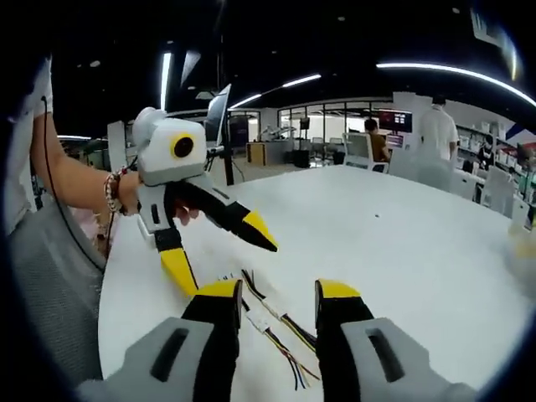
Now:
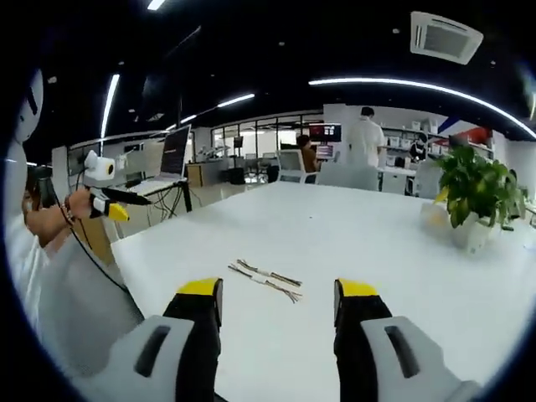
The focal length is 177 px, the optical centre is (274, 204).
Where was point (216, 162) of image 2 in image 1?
[281, 142]
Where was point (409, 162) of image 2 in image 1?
[477, 167]
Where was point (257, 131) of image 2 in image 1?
[325, 116]
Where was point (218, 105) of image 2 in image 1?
[283, 85]
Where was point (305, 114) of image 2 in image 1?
[374, 101]
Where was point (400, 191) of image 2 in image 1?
[471, 200]
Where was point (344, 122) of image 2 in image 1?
[415, 111]
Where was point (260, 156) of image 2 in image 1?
[327, 140]
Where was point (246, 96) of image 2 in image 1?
[312, 77]
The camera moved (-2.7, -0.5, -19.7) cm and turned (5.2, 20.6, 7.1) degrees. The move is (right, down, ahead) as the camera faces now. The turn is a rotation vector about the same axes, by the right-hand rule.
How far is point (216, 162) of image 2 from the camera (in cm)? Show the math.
In image 1: (281, 142)
Lens distortion: small
Without the rotation = (281, 142) rotated by (-5.2, -20.6, -7.1) degrees = (209, 160)
Parallax in x = 209 - 216 = -7 px, too small to triangulate
Depth by eye ≈ 498.8 cm
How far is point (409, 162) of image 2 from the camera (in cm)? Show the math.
In image 1: (477, 167)
Lens distortion: too large to triangulate
Depth by eye ≈ 422.3 cm
